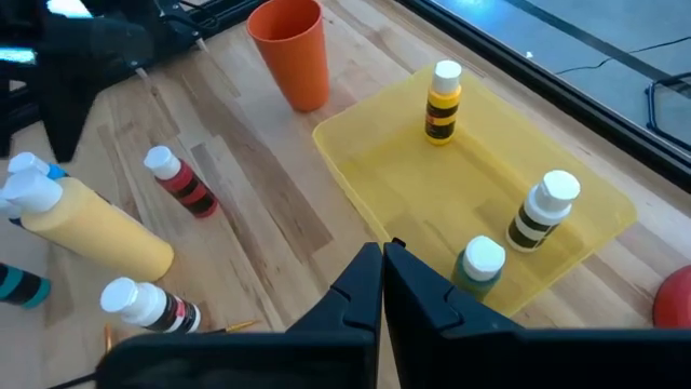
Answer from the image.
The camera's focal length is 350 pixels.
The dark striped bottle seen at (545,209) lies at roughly 276 millimetres from the camera.
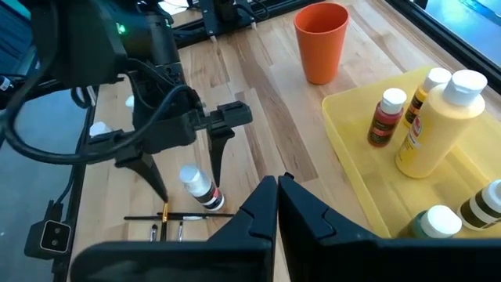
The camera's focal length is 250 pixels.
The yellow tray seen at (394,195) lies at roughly 348 millimetres from the camera.
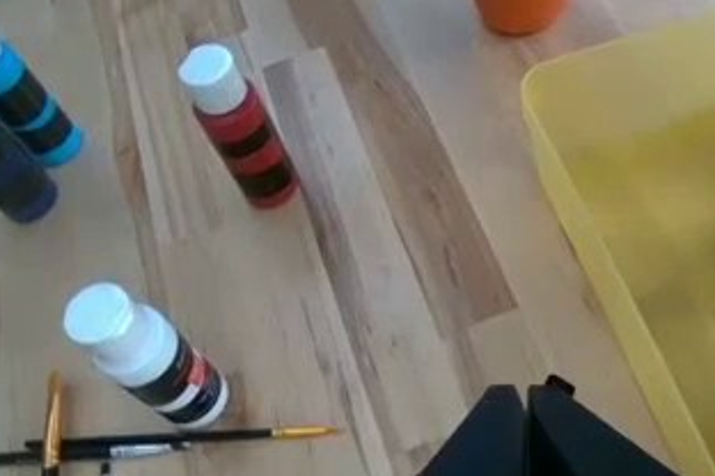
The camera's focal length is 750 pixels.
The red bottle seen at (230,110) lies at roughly 365 millimetres from the camera.
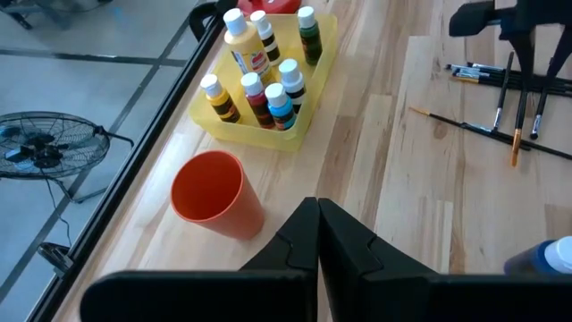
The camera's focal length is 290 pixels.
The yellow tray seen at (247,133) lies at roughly 440 millimetres from the camera.
